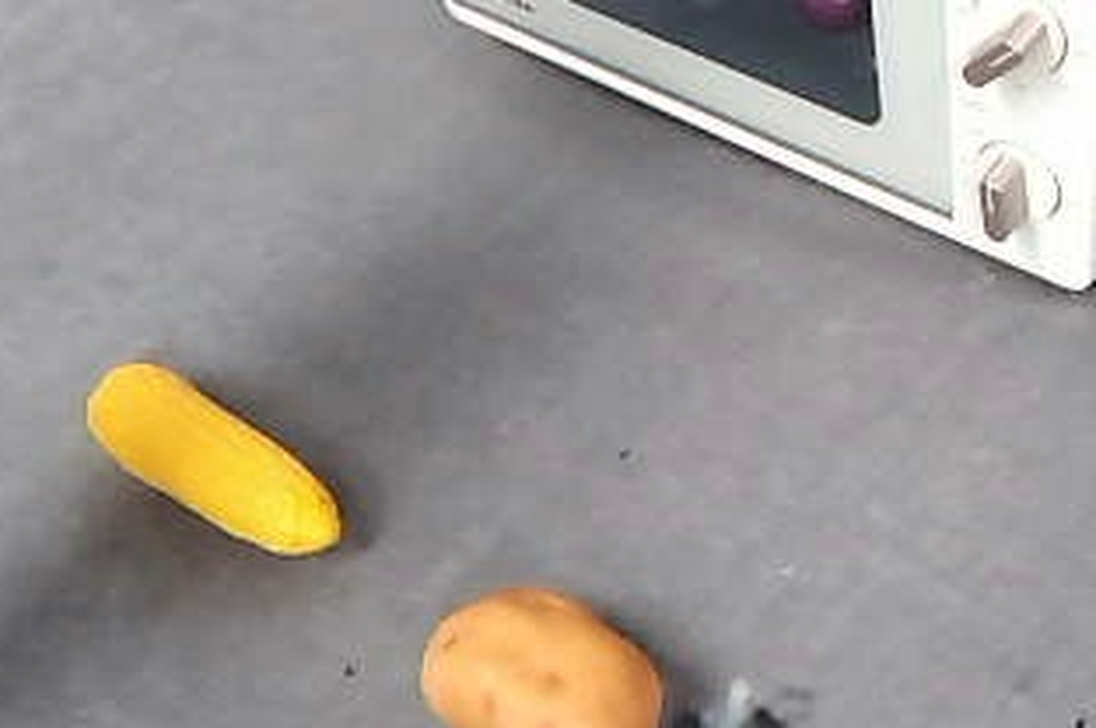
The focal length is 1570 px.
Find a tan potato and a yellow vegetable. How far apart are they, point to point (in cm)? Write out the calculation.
Tan potato: at (530, 673), depth ≈ 54.3 cm
Yellow vegetable: at (155, 421), depth ≈ 65.2 cm
Difference across the image ≈ 19.0 cm
Depth difference = 65.2 - 54.3 = 10.9 cm
Straight-line distance = sqrt(difference across the image^2 + depth difference^2) = sqrt(19.0^2 + 10.9^2) = 21.9 cm
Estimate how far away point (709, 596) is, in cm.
61.3
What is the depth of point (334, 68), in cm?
81.3
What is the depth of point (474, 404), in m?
0.681
